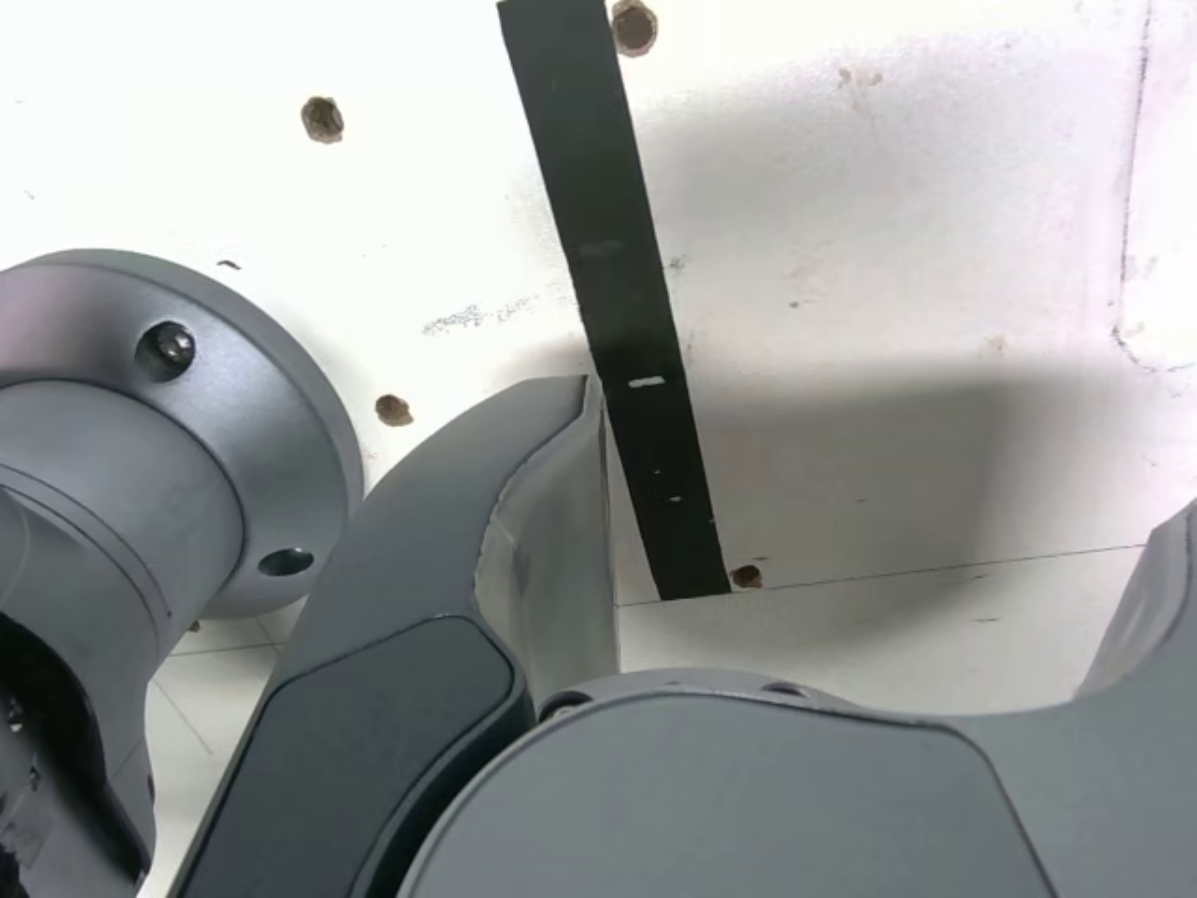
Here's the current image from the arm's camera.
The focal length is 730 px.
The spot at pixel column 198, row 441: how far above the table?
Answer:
around 0.023 m
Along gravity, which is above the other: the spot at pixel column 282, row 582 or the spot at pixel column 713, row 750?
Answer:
the spot at pixel column 713, row 750
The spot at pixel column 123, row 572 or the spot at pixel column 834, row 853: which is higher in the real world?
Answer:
the spot at pixel column 834, row 853
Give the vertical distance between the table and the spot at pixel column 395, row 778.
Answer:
around 0.118 m
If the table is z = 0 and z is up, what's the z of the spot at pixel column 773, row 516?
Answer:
around 0.000 m
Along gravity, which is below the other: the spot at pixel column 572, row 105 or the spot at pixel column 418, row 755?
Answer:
the spot at pixel column 572, row 105
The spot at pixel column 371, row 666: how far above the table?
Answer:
around 0.107 m
